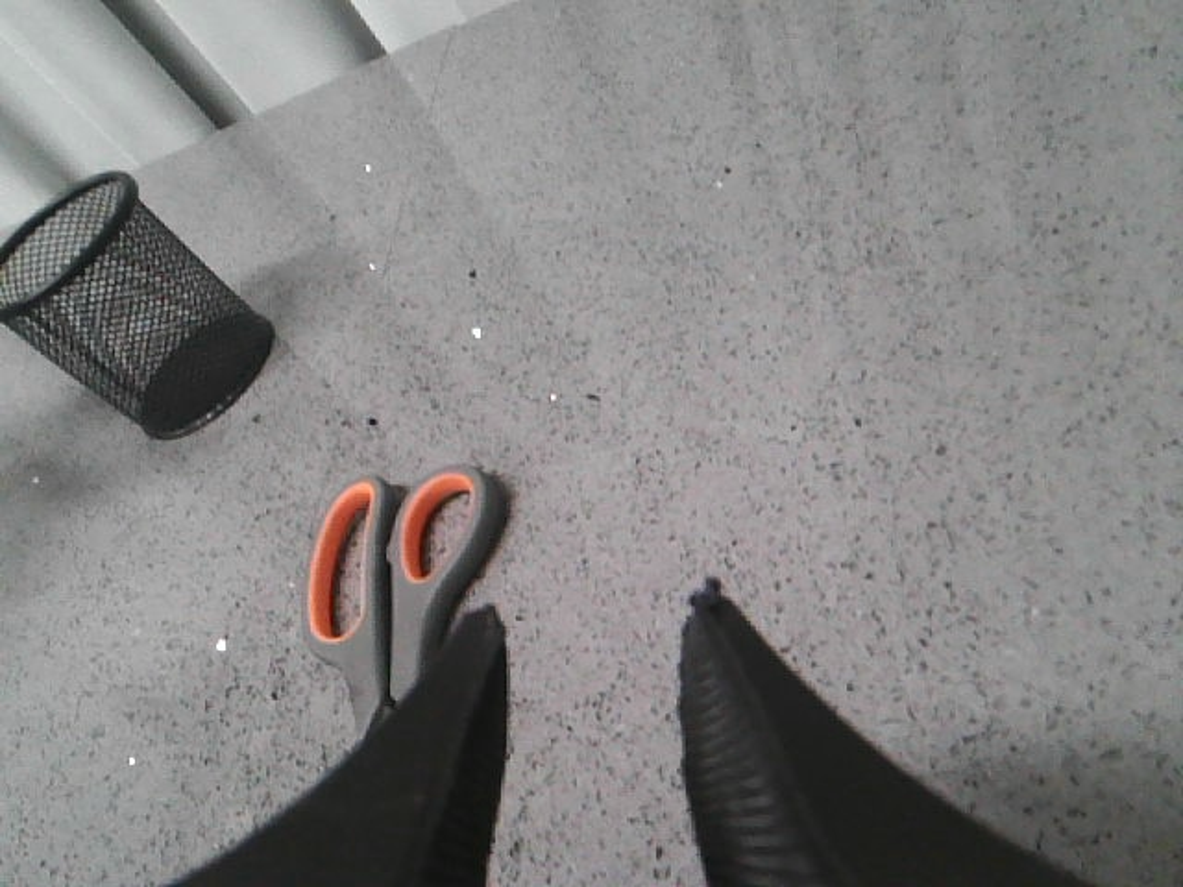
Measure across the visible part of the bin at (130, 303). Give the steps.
True size ≈ 8.0 cm
Opposite edges: (65, 372), (194, 252)
Size in pixels = √((194 − 65)² + (372 − 252)²) = 176 px
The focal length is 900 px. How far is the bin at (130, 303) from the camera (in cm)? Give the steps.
Depth = focal length × true size / size in pixels = 900 × 8.0 / 176 = 40.9 cm
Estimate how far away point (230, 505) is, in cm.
39.6
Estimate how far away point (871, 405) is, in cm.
27.9
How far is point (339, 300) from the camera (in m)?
0.460
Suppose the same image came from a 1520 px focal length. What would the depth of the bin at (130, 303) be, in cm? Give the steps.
Depth = focal length × true size / size in pixels = 1520 × 8.0 / 176 = 69.1 cm
